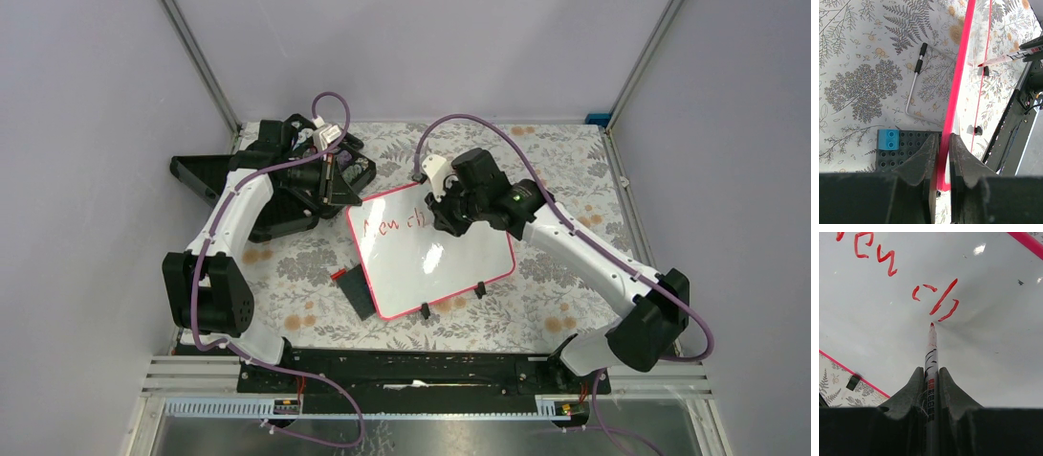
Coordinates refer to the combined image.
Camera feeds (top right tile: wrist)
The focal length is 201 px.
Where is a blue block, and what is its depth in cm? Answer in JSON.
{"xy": [888, 139], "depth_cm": 31.5}
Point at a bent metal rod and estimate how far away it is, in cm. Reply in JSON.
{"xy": [913, 86], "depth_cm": 37.8}
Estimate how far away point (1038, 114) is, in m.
0.664
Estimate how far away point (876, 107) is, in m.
0.334
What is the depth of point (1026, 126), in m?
0.612
